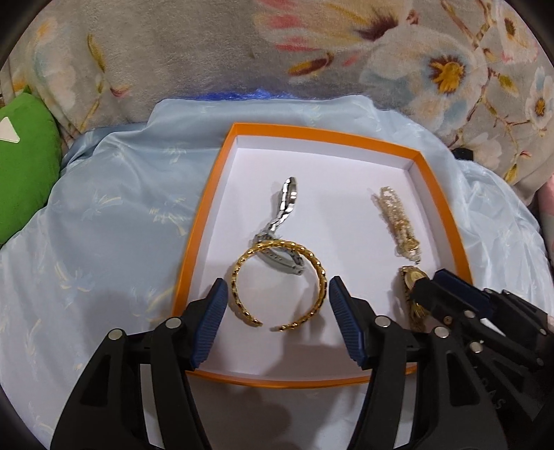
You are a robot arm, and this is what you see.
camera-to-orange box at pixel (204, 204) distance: 13.8cm
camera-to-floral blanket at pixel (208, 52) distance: 18.1cm
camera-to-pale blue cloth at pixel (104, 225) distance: 15.2cm
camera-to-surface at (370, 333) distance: 7.1cm
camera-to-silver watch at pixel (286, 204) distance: 15.5cm
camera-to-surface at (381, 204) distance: 17.8cm
